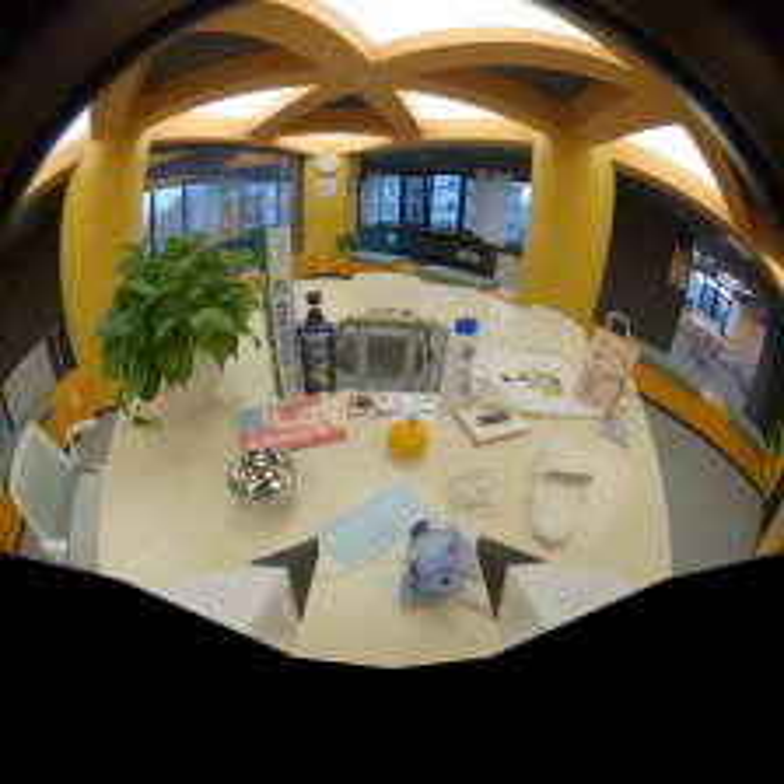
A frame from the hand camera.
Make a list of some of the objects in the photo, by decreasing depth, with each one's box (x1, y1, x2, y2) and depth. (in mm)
green potted plant: [332, 231, 360, 252], 4472 mm
pink paper bag: [574, 312, 640, 416], 675 mm
dark blue bottle: [298, 290, 336, 396], 611 mm
red book: [238, 392, 346, 452], 584 mm
orange fruit: [388, 420, 427, 458], 519 mm
white cable: [448, 466, 494, 518], 486 mm
white slipper: [532, 441, 592, 546], 468 mm
silver metal bowl: [228, 448, 298, 514], 440 mm
blue face mask: [315, 483, 430, 570], 436 mm
green potted plant: [94, 231, 262, 427], 409 mm
blue plush toy: [402, 522, 483, 602], 320 mm

